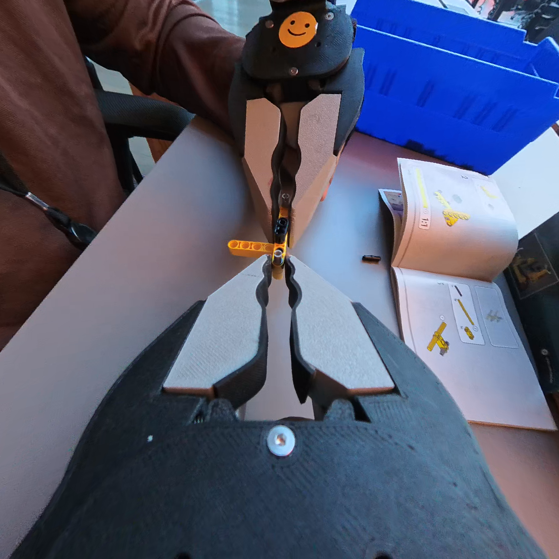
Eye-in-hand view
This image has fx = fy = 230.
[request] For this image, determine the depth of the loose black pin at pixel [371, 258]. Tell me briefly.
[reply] Around 219 millimetres.
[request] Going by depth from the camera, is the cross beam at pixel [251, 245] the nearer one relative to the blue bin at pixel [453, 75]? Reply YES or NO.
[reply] YES
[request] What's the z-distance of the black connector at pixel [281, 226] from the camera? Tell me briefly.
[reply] Maybe 146 millimetres.
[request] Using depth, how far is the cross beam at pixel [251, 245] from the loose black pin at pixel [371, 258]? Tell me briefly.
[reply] Roughly 121 millimetres.
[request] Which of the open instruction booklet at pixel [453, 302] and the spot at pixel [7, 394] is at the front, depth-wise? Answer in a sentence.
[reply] The spot at pixel [7, 394] is closer to the camera.
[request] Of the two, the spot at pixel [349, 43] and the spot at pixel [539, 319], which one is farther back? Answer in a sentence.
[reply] The spot at pixel [539, 319], it's more distant.
